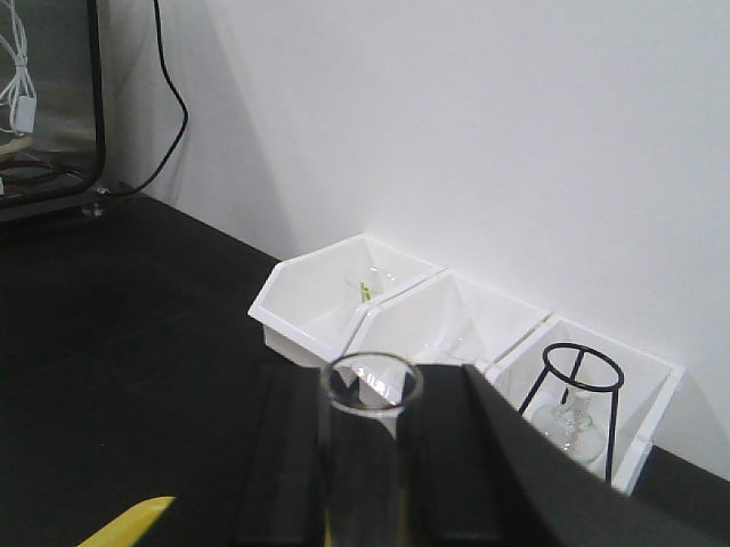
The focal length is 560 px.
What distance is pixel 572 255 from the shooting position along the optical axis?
0.700 metres

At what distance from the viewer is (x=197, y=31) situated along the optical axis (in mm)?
1010

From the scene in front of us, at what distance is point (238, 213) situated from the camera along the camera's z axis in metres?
1.076

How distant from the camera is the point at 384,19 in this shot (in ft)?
2.540

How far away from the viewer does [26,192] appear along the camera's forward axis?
101.2cm

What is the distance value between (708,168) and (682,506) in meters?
0.360

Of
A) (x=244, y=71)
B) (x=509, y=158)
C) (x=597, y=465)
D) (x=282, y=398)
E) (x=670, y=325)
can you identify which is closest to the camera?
(x=282, y=398)

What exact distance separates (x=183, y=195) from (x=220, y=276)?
30.0 cm

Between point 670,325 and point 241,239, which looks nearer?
point 670,325

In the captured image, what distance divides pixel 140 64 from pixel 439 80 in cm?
68.7

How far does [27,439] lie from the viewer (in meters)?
0.580

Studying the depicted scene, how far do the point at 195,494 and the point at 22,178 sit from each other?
1.102 meters

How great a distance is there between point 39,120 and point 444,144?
0.706m

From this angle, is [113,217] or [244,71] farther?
[113,217]

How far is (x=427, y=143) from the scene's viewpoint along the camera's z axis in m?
0.783

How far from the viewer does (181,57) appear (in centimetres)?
105.4

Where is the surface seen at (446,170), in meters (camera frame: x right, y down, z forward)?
(0.113, -0.117, 0.776)

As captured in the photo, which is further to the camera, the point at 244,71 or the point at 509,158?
the point at 244,71

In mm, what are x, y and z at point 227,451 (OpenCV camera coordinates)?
(-21, 31, 89)

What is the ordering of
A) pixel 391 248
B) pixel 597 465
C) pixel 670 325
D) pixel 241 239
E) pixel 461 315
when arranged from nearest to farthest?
pixel 597 465 < pixel 670 325 < pixel 461 315 < pixel 391 248 < pixel 241 239

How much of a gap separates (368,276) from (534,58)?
39.5 cm

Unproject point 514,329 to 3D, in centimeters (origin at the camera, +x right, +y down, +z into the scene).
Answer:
(20.2, 10.0, 75.8)

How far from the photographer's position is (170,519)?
0.237ft
